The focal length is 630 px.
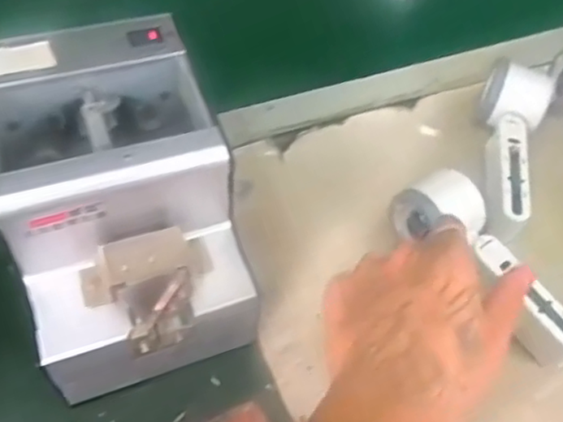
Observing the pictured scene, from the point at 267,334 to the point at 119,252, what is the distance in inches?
5.44

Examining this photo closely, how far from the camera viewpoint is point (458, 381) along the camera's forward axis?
0.313 meters

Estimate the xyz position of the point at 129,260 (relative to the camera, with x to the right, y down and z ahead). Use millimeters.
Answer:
(-83, 27, 351)

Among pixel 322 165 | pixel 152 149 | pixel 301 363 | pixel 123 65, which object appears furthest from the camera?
pixel 322 165

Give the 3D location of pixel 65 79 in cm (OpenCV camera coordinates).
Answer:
(-12.3, -7.5, 36.9)

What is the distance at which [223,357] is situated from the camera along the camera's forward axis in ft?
1.400

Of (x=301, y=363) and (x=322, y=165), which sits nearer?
(x=301, y=363)

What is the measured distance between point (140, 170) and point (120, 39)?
0.097m

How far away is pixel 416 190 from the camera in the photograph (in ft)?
1.495

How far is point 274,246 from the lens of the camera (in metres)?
0.486

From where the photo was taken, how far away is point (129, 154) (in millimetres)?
340

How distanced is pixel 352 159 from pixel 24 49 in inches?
10.73

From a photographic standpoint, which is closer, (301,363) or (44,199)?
(44,199)

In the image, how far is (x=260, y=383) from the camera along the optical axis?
0.423m

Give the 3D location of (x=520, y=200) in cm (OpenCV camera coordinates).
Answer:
(18.4, -0.8, 47.5)

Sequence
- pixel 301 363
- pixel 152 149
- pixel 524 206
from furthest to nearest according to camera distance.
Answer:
1. pixel 524 206
2. pixel 301 363
3. pixel 152 149

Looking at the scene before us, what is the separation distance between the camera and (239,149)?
0.522 metres

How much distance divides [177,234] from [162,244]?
0.011 meters

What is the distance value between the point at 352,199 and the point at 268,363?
16.6cm

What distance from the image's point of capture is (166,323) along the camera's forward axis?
367 mm

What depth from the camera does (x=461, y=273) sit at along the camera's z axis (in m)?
0.331

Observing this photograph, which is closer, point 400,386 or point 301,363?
point 400,386

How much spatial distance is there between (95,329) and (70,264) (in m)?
0.044
